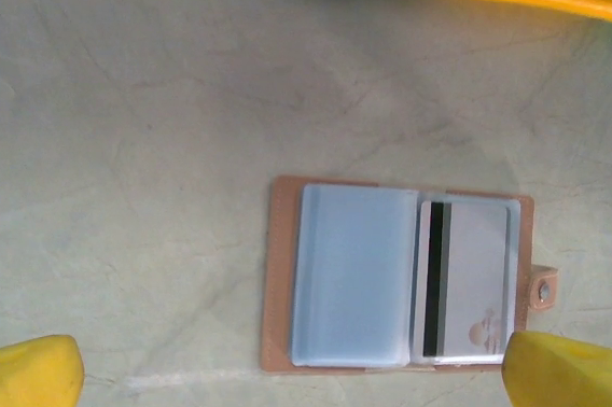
With respect to the striped card at (467,281), does a rightward slide of the gripper in the camera image move it away from it or toward it? Answer: Toward it
If the striped card at (467,281) slid straight away from the gripper, which way would it move across this image, left or right? Answer: Right
